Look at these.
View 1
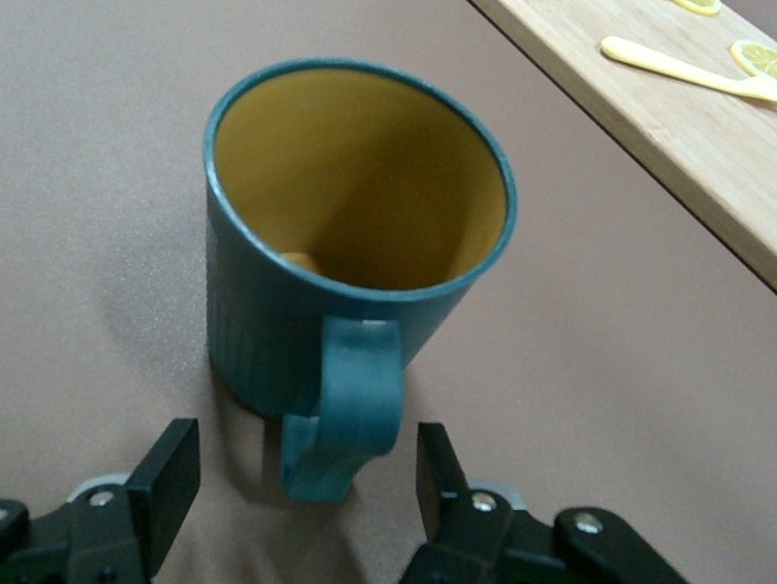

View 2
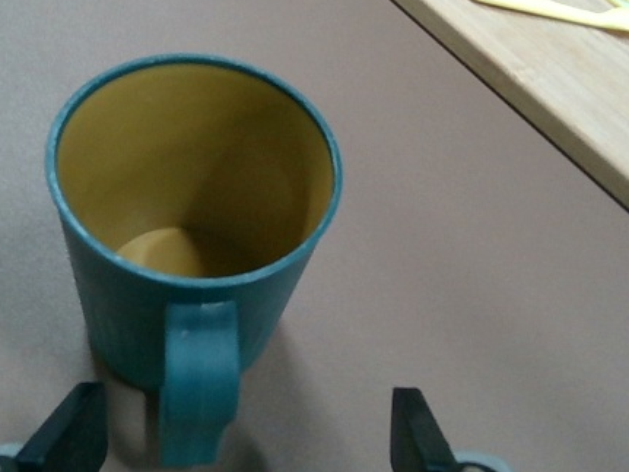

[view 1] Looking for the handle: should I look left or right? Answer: right
